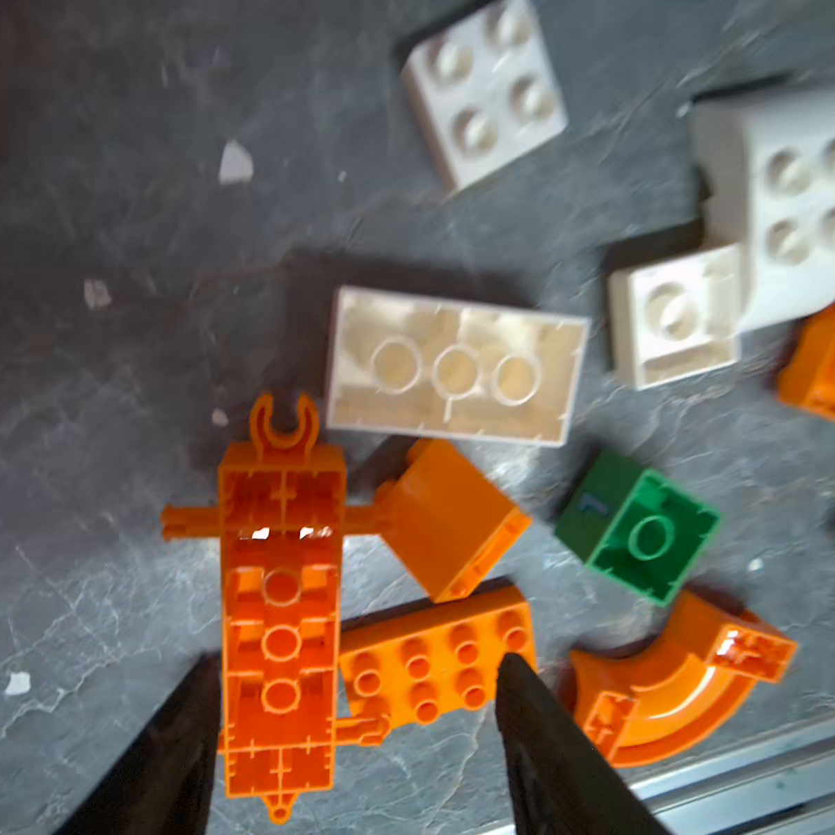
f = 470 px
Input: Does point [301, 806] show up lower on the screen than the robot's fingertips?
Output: yes
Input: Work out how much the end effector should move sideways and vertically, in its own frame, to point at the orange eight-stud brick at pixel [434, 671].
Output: right 1.0 inches; down 2.1 inches
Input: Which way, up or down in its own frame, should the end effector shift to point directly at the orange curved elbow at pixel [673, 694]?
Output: down
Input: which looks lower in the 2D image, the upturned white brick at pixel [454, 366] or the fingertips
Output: the fingertips
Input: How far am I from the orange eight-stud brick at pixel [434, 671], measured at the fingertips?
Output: 2.8 inches
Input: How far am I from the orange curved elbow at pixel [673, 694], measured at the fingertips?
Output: 5.3 inches
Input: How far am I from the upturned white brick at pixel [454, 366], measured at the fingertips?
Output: 2.8 inches
